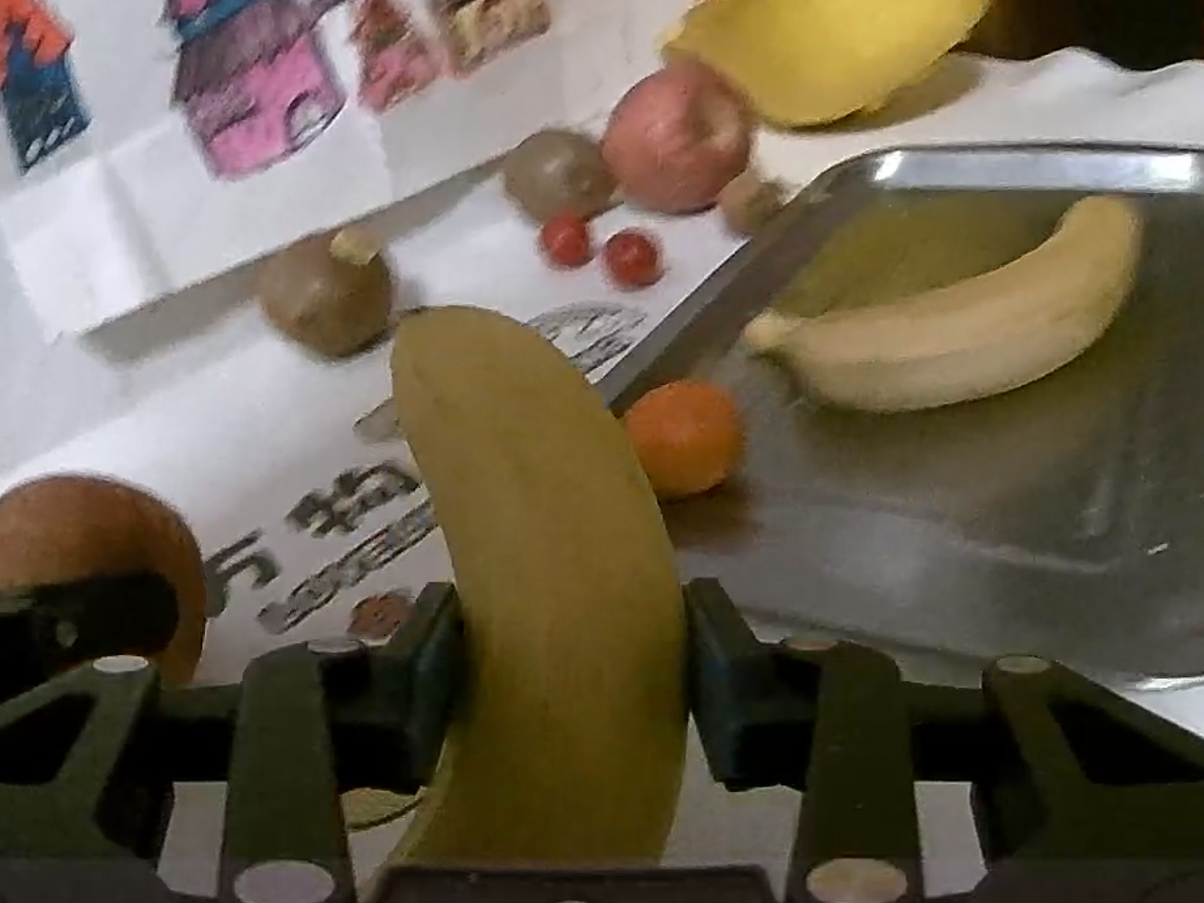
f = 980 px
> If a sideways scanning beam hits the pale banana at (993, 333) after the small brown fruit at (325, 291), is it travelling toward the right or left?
right
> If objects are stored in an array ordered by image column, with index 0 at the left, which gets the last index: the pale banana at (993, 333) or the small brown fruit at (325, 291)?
the pale banana
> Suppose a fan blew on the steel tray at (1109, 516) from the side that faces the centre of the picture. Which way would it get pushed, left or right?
right
